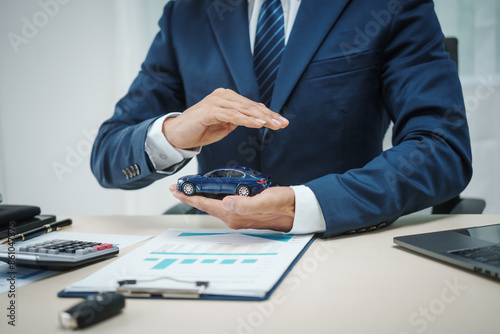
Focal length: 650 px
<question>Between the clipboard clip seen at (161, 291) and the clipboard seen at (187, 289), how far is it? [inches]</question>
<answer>1.2</answer>
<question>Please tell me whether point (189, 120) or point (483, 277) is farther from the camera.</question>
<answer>point (189, 120)</answer>
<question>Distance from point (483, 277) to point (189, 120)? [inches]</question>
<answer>20.9</answer>
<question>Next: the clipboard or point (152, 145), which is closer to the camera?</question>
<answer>clipboard</answer>
